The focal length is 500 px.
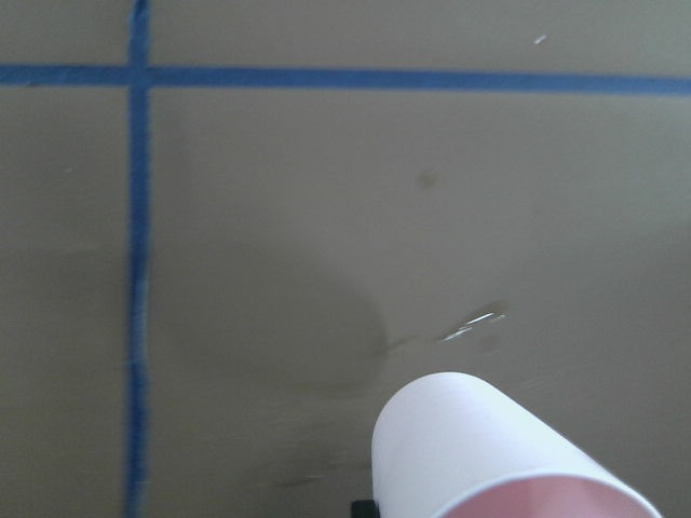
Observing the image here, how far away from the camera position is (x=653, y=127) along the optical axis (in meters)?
0.276

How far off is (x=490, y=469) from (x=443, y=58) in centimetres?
20.4

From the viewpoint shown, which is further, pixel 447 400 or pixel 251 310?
pixel 251 310

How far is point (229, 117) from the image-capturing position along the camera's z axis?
0.817 ft

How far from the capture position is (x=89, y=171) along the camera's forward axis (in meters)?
0.242

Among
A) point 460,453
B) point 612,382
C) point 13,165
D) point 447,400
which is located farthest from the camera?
point 612,382

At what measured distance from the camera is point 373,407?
0.262m

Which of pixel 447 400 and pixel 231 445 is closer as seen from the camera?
pixel 447 400

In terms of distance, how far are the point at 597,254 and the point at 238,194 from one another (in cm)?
19.5

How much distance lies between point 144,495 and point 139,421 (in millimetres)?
38

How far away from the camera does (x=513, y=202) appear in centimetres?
26.8

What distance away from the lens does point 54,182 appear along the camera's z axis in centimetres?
24.0

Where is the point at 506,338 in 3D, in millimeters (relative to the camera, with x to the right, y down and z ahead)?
(86, 41, 270)

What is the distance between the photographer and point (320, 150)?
255 millimetres

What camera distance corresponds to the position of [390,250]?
261 millimetres

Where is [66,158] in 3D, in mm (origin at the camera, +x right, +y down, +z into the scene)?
(-134, -50, 240)

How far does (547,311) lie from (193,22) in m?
0.235

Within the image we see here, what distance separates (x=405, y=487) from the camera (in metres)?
0.148

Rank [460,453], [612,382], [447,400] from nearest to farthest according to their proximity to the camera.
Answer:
[460,453] < [447,400] < [612,382]

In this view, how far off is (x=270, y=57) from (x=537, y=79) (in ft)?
0.460

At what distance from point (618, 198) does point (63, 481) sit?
32.3 cm

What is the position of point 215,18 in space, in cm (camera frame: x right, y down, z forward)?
(-6.4, -11.9, 24.6)
